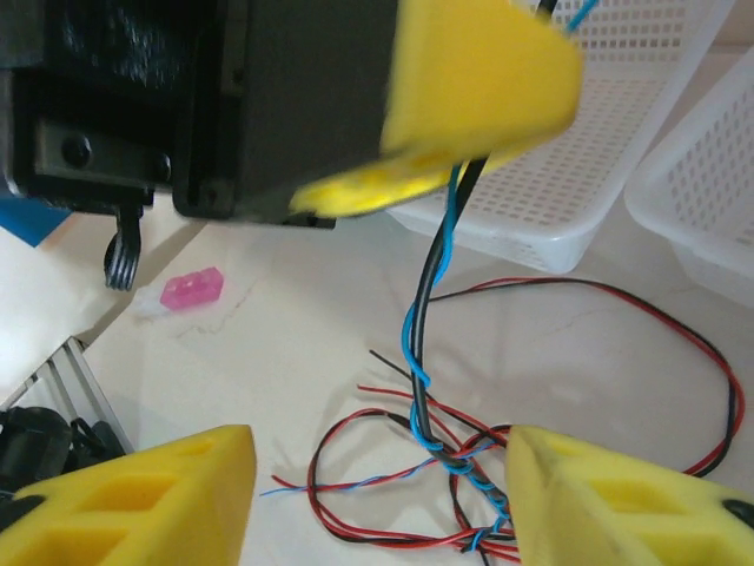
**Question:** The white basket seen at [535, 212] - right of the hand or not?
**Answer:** Yes

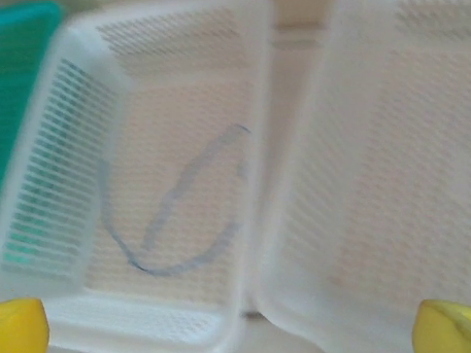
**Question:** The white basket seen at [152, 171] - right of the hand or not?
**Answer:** No

